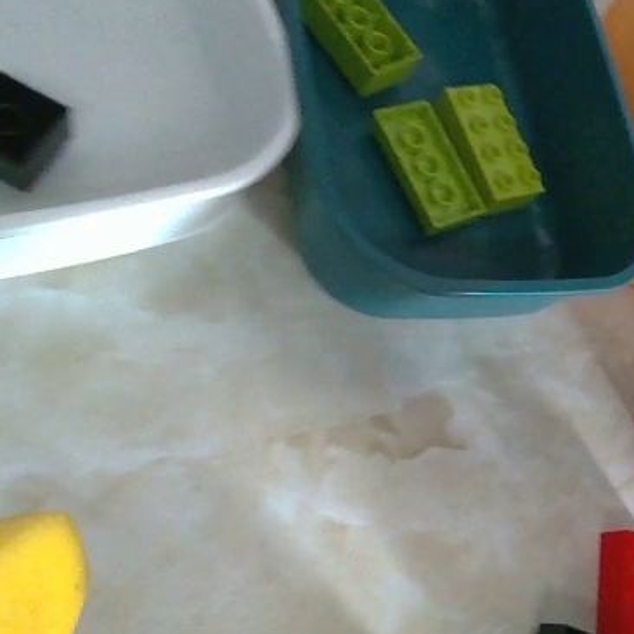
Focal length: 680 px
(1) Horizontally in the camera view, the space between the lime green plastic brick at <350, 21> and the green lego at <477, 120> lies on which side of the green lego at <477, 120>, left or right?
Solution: Left
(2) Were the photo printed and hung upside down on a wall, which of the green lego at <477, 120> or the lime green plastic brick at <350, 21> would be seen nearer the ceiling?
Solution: The green lego
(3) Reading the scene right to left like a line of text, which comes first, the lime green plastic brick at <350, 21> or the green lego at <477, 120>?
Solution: The green lego
